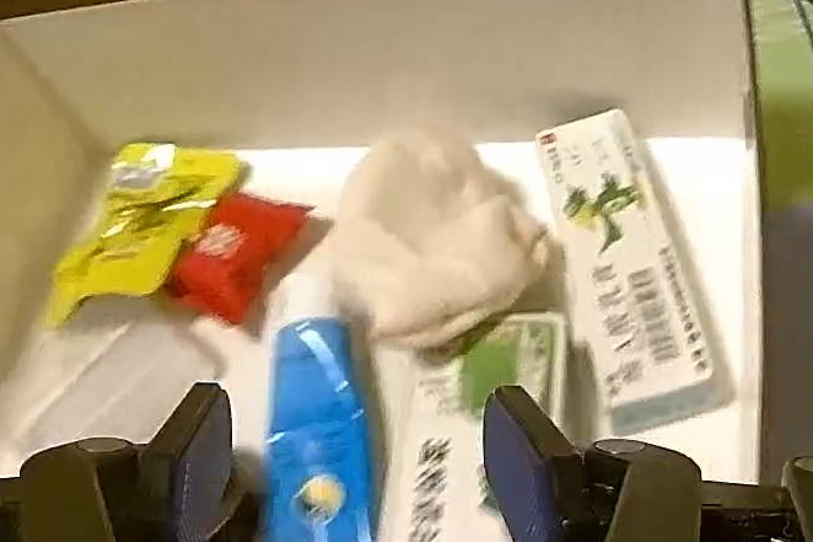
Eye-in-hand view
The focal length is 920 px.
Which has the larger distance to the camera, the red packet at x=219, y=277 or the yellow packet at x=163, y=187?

yellow packet

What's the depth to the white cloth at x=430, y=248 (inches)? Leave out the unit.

12.6

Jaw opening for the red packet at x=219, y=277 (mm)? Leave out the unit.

34

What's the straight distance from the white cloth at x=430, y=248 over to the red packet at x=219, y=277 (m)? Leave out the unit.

0.106

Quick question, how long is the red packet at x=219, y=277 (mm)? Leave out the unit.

57

